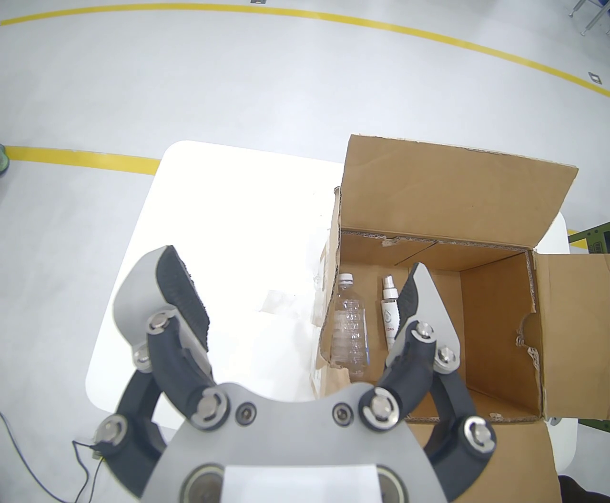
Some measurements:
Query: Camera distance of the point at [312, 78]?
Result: 54.1in
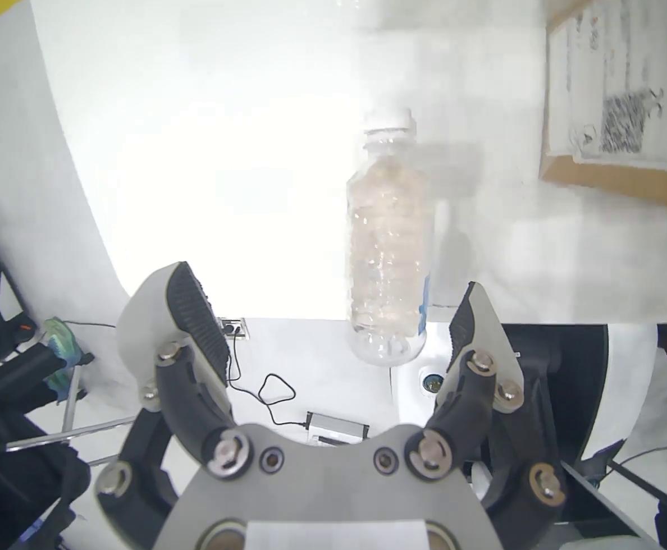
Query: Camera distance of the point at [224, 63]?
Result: 7.6in
